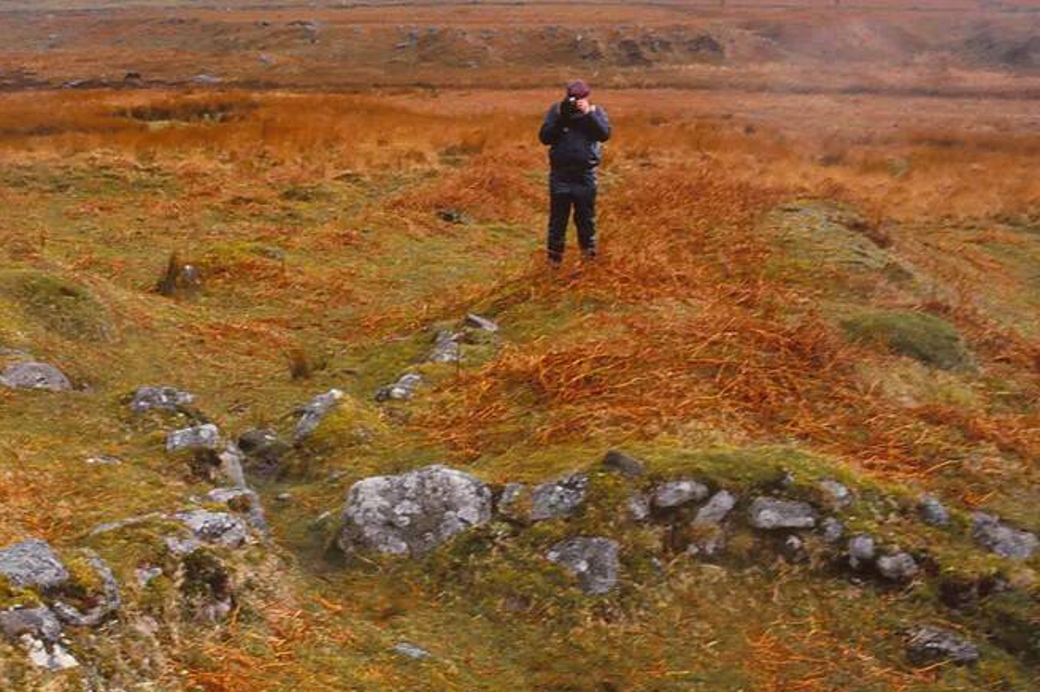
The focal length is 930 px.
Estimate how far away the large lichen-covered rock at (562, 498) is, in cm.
544.5
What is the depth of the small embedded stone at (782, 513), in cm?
525.4
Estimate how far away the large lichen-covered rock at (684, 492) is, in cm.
535.2
